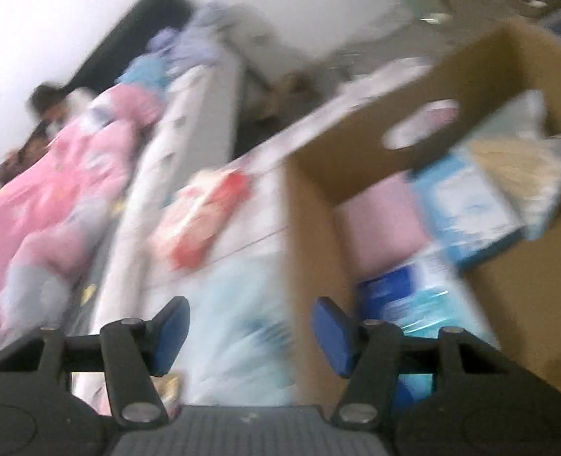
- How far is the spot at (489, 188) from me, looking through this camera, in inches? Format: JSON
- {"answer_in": 11.6}
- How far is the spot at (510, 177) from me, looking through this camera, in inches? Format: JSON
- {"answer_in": 11.1}
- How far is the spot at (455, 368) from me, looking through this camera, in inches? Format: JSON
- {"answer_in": 2.7}
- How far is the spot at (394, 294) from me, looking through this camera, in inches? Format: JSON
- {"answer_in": 11.2}
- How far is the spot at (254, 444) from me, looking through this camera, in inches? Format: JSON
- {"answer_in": 2.0}
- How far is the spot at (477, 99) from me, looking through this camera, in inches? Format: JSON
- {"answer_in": 12.8}
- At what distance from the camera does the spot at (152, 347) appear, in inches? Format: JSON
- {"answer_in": 3.5}
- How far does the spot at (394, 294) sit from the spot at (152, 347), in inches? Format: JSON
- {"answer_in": 9.2}
